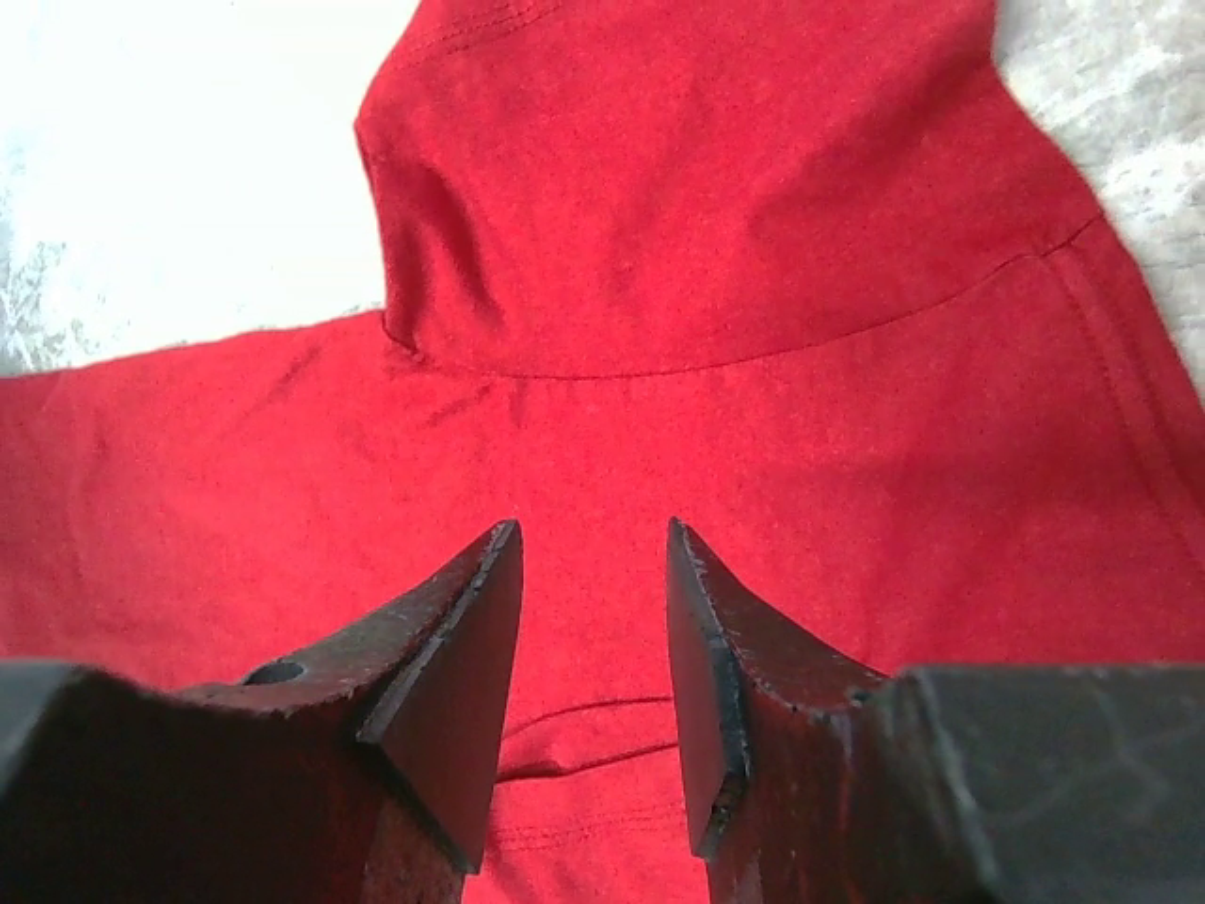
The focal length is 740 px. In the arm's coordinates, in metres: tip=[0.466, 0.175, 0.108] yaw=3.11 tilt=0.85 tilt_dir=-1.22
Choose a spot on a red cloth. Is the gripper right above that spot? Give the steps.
Red cloth: at (750, 272)
Spot straight below the gripper: (717, 479)
Gap right in the image ≈ 0.011 m
Gap up in the image ≈ 0.062 m
Image right, in the arm's axes = (cos(yaw), sin(yaw)) = (cos(3.11), sin(3.11)) = (-1.000, 0.032)
Image up, in the arm's axes = (-sin(yaw), cos(yaw)) = (-0.032, -1.000)
Move = gap right × image right + gap up × image up = 0.011 × (-1.000, 0.032) + 0.062 × (-0.032, -1.000) = (-0.013, -0.062) m
Target = tip + move = (0.466, 0.175) + (-0.013, -0.062) = (0.453, 0.113) m
Distance to move = √((-0.013)² + (-0.062)²) = 0.063 m
Lined up (within 0.02 m)? 0.063 ≥ 0.02, so no
